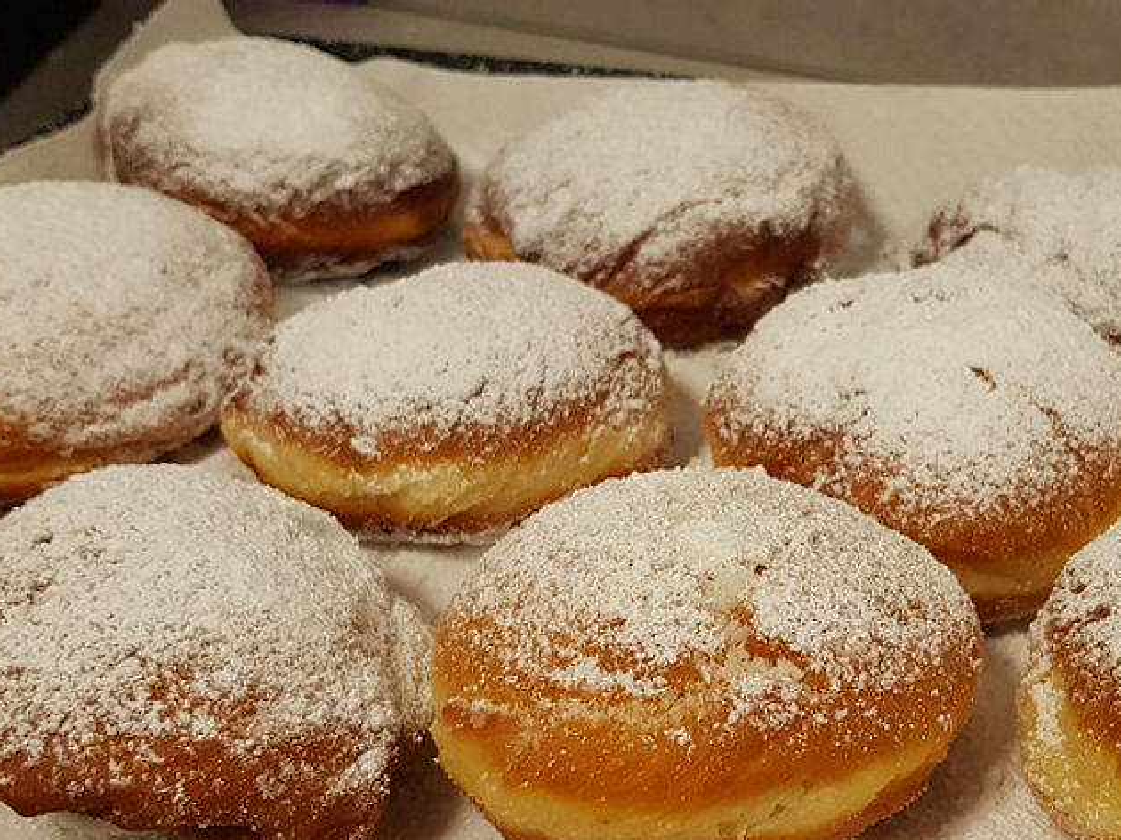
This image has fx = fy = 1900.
As for the fried doughnut located at column 700, row 677 and pixel column 285, row 168, the farther away is pixel column 285, row 168.
The camera is separated from the powdered sugar doughnut located at column 168, row 662 by 12.2 inches.
From the viewpoint of this photo, pixel column 529, row 759 is 11.7 inches away.
The z-distance from the camera to pixel column 831, row 399 is 14.5 inches.
The Euclidean distance from the powdered sugar doughnut located at column 168, row 662 to the fried doughnut located at column 700, row 677 measures 3.5 inches.
Between pixel column 831, row 399 and pixel column 285, row 168, the distance is 6.5 inches.
